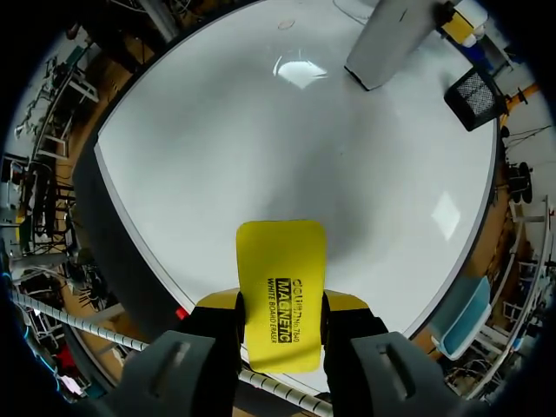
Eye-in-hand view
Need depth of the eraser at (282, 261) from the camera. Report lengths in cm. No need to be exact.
9 centimeters.

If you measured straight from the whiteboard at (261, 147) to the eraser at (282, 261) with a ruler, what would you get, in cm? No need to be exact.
roughly 12 centimeters

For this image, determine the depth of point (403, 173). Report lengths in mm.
It's roughly 161 millimeters from the lens.

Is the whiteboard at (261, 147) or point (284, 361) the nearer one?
Point (284, 361) is nearer.

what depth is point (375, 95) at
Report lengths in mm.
Around 166 millimeters.

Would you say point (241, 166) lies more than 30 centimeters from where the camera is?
nope

